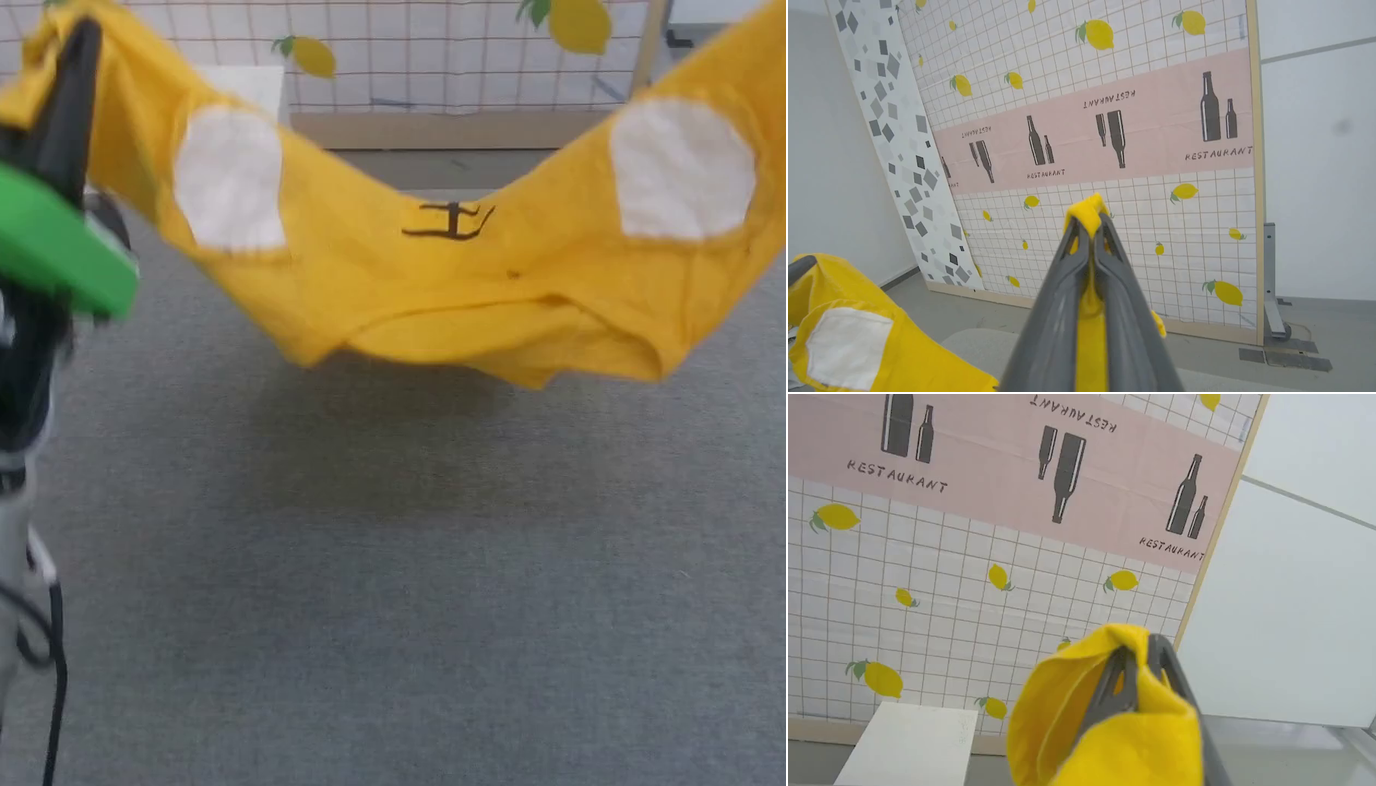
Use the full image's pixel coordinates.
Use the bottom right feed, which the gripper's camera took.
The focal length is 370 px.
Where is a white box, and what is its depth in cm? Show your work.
Position in the image: (908, 746)
Edges: (857, 742), (970, 754)
Size in pixels = √((970 − 857)² + (754 − 742)²) = 114 px
True size ≈ 22.4 cm
Distance from the camera = focal length × true size ÷ size in pixels = 370 × 22.4 ÷ 114 = 72.7 cm
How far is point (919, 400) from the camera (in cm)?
65.1
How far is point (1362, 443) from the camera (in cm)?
110.5
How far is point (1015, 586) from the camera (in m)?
0.828
